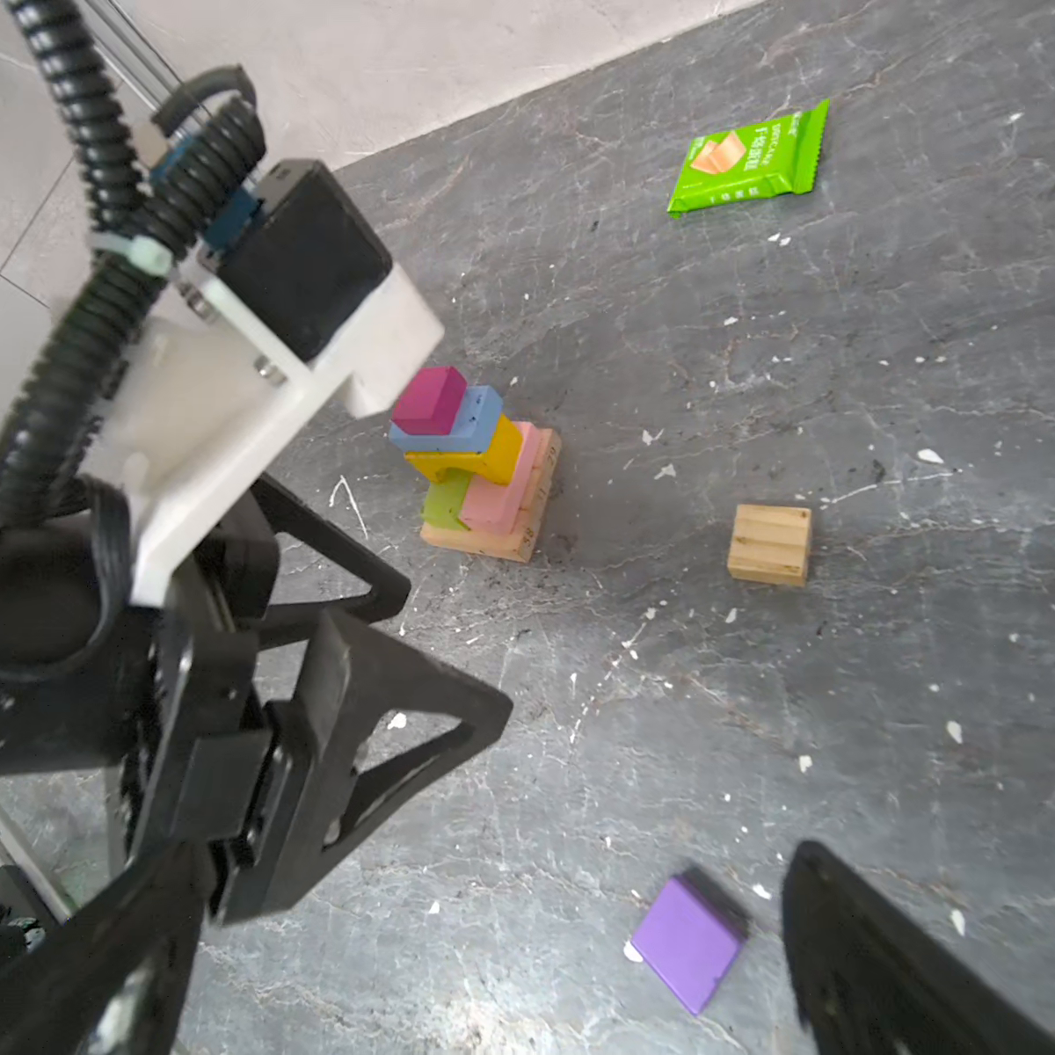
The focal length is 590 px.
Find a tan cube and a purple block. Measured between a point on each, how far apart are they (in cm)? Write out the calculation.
Tan cube: pixel (772, 529), depth ≈ 25.5 cm
Purple block: pixel (684, 942), depth ≈ 21.4 cm
Gap across the image ≈ 15.0 cm
Depth gap = 25.5 - 21.4 = 4.1 cm
Straight-line distance = √(gap across the image² + depth gap²) = √(15.0² + 4.1²) = 15.6 cm
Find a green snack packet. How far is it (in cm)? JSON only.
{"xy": [749, 163], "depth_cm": 34.2}
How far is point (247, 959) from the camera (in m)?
0.328
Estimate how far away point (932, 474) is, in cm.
24.4
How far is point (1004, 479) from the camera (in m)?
0.230
